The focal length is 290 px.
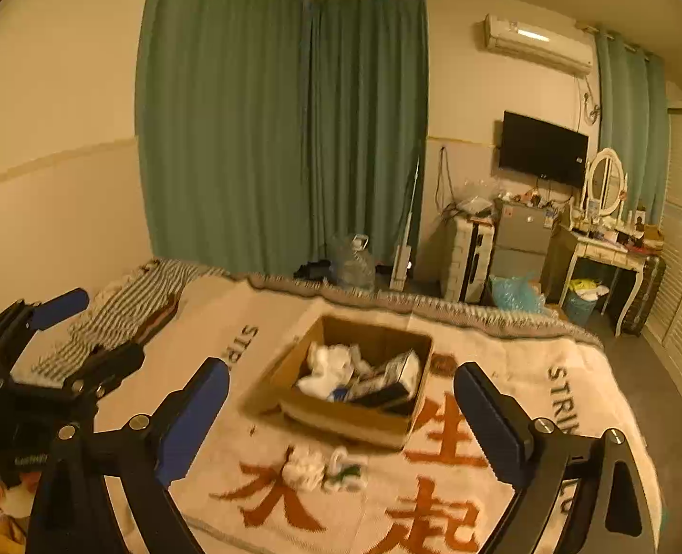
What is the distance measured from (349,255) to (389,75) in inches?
56.04

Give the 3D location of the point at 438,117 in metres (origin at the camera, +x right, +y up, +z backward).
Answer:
(0.702, 1.155, -1.829)

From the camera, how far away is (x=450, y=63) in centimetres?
161.3

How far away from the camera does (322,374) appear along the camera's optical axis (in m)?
0.477

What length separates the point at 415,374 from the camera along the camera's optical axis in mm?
427

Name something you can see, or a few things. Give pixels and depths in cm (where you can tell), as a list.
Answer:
- patterned tissue pack [397, 372]: 40.8 cm
- water jug [355, 261]
- cream blanket [437, 507]: 30.3 cm
- striped cloth [119, 312]: 67.3 cm
- dressing table [600, 255]

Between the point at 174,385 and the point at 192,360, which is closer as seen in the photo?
the point at 174,385

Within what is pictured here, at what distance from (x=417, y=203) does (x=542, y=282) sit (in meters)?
1.142

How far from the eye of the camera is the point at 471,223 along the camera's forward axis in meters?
1.666

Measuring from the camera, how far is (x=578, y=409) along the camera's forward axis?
0.371 meters

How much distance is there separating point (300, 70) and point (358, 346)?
84.33 inches

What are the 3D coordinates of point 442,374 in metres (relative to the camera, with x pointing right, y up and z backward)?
(0.204, -0.195, -0.545)

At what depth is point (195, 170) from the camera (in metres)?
1.144

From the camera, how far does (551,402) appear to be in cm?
42.2

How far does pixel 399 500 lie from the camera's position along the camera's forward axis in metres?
0.324

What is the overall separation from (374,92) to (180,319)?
6.760ft

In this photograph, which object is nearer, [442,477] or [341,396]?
[442,477]

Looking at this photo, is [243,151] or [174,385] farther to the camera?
[243,151]
